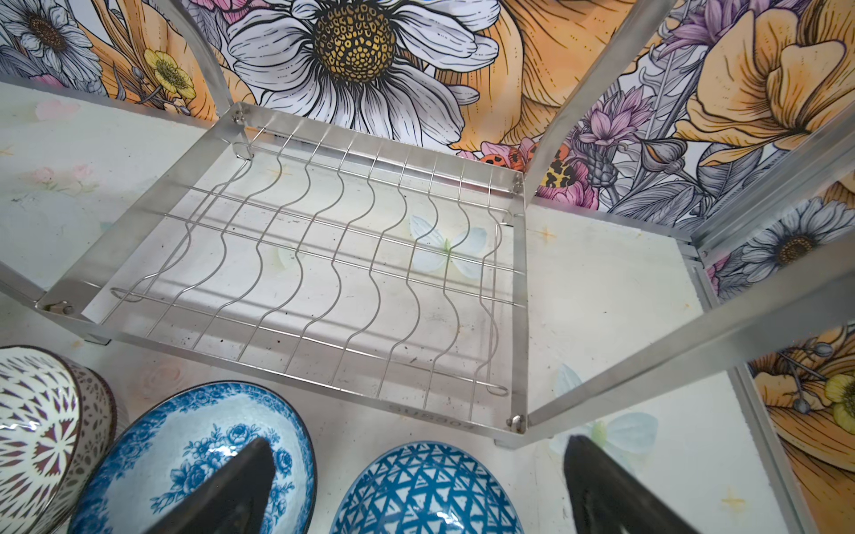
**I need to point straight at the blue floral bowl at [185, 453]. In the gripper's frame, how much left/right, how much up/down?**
Left: 0.155 m, down: 0.098 m

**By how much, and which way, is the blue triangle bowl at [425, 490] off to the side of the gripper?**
Right: 0.006 m

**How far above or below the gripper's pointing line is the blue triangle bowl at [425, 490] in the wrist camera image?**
Down: 0.099 m

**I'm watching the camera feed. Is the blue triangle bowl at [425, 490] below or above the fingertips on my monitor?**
Below

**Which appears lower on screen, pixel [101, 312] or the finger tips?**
The finger tips

